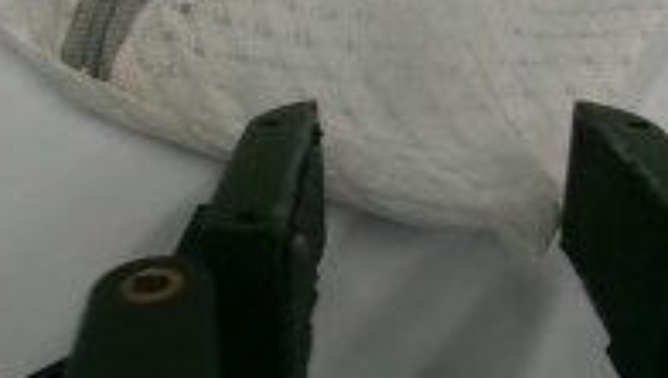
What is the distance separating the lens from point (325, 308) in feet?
0.388

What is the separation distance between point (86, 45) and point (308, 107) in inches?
2.03

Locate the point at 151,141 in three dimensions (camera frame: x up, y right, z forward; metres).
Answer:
(0.008, -0.029, 0.123)

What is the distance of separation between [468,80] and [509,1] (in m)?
0.027

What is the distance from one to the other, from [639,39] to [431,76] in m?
0.043

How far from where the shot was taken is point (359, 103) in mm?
127

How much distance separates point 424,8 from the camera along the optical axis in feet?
0.466

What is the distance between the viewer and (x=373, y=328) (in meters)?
0.117

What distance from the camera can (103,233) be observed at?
0.123 meters

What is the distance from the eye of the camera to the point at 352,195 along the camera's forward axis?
0.108m

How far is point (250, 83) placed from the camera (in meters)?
0.124

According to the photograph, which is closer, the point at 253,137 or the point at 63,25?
the point at 253,137

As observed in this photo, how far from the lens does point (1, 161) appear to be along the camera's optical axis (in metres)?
0.128

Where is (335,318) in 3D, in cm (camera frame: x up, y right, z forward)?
(-2.0, 0.1, 11.7)

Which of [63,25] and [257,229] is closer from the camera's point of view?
[257,229]

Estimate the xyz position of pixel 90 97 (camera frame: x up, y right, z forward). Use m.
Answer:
(0.016, -0.042, 0.130)

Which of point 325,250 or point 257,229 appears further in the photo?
point 325,250

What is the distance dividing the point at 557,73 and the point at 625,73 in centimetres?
1.2

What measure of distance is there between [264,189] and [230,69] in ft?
0.166

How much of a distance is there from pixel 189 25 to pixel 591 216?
0.076 meters

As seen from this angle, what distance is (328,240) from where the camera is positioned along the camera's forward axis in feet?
0.385
